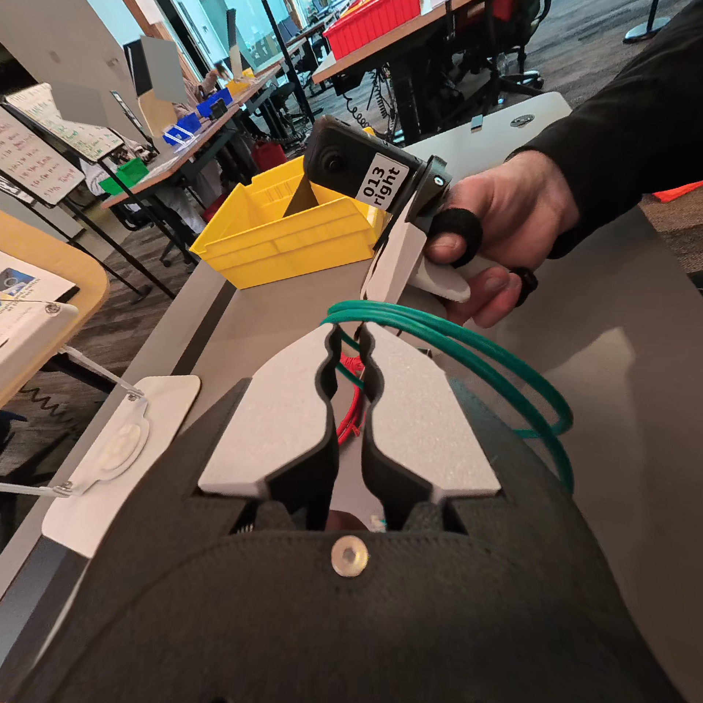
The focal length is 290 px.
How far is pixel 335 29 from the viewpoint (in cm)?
127.4

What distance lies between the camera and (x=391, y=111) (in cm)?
281.4

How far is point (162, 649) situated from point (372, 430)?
0.170 ft

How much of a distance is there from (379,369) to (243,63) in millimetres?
5129

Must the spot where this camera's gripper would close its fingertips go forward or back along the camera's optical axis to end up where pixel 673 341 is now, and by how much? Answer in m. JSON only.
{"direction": "forward", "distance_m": 0.081}

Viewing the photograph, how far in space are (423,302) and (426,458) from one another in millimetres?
145

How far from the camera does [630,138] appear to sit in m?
0.214

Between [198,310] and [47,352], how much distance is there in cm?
27.8

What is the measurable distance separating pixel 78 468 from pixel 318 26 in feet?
20.631

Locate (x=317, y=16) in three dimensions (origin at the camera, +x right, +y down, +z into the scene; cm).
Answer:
(-55.9, -559.3, 492.2)

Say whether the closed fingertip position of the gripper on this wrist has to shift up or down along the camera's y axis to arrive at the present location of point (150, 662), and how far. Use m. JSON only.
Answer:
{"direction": "down", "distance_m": 0.052}

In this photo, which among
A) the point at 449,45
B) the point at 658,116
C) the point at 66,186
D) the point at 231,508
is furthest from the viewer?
the point at 449,45

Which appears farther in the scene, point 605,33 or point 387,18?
point 605,33

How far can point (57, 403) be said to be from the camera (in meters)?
2.182

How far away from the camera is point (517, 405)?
13.3 centimetres

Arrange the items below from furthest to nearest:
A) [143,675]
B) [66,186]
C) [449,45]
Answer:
[449,45], [66,186], [143,675]

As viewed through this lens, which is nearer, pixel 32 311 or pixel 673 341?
pixel 673 341

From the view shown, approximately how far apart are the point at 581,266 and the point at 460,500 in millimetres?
330

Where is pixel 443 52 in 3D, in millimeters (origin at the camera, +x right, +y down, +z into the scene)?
(634, -2057, 2030)

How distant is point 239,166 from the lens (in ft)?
10.012

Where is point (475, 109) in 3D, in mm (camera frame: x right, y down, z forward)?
(938, -1836, 2239)

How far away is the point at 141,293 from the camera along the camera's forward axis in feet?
9.068

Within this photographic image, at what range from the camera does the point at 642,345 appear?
230 millimetres

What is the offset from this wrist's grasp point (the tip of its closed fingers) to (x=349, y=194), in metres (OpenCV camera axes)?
(-0.002, -0.119, 0.103)

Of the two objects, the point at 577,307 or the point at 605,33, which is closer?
the point at 577,307

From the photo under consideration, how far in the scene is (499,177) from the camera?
0.650 feet

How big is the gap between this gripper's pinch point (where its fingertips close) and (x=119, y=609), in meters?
0.115
